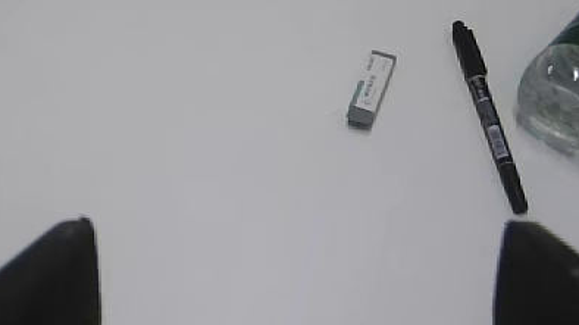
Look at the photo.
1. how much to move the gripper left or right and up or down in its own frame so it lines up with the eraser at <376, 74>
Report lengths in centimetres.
It's 5.7 centimetres to the right and 8.5 centimetres down.
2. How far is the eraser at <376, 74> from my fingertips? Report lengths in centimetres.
About 33.2 centimetres.
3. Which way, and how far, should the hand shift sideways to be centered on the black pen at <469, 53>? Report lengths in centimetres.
Should be 11.6 centimetres to the right.
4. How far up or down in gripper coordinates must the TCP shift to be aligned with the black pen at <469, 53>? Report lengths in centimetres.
It's 7.7 centimetres down in the gripper's frame.
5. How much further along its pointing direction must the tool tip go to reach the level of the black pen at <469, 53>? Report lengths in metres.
Roughly 0.331 metres ahead of the tips.
